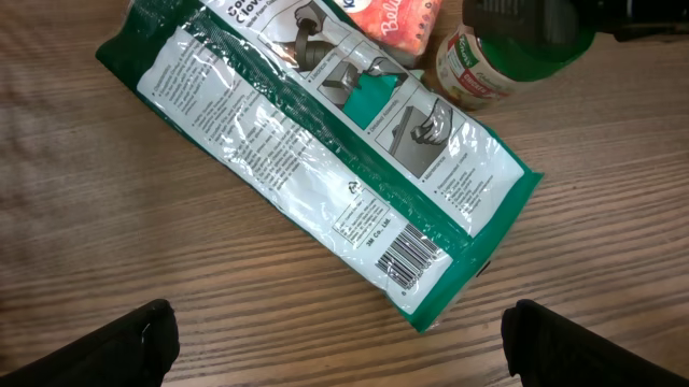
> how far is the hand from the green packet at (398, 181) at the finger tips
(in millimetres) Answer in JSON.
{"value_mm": 140}
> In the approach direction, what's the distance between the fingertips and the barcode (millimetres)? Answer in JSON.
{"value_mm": 119}
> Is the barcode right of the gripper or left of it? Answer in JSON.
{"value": "right"}
